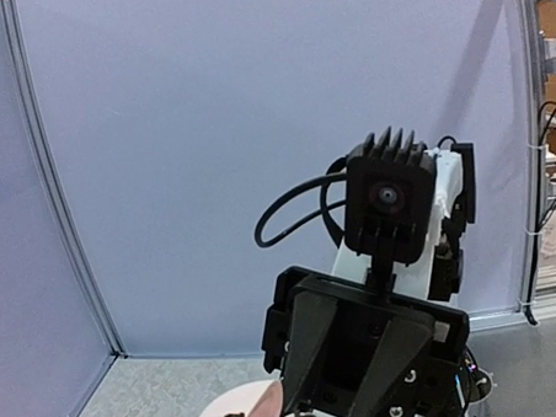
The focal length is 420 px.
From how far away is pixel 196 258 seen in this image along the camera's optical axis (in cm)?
89.8

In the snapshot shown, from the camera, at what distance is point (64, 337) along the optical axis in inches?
33.15

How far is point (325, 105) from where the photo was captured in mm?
748

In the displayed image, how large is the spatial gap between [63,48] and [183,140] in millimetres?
343

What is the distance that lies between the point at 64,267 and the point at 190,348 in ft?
1.21

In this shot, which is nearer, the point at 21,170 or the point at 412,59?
the point at 412,59

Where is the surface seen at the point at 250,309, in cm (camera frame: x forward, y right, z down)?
(92.1, -6.2, 22.6)

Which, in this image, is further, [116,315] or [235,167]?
[116,315]

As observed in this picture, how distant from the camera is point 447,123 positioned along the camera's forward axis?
727 mm

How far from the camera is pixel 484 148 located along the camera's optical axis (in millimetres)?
732

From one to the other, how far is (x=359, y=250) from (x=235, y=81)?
2.090ft

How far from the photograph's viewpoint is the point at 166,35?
73.7 cm

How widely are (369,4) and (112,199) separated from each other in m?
0.66

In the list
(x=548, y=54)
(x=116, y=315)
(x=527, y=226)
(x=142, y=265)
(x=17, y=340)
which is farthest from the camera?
(x=116, y=315)

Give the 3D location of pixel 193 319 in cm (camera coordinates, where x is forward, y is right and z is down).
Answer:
(95.6, -19.9, 26.2)

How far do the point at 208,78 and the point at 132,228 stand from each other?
14.80 inches

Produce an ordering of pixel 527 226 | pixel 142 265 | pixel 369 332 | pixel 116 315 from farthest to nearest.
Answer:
pixel 116 315, pixel 142 265, pixel 527 226, pixel 369 332

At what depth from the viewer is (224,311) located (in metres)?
0.94

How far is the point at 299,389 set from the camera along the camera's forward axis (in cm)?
14.8

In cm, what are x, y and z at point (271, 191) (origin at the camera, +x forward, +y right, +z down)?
(81.9, -1.3, -3.4)

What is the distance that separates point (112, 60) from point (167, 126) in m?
0.18

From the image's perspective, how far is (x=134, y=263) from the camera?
0.93 m

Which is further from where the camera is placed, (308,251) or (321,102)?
(308,251)
